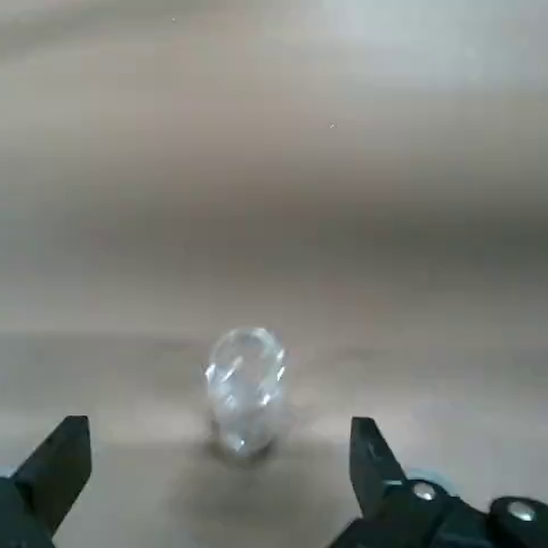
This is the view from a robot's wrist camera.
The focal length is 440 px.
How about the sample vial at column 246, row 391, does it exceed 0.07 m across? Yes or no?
No.
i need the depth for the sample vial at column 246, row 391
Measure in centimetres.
20.4
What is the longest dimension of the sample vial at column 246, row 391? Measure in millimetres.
60
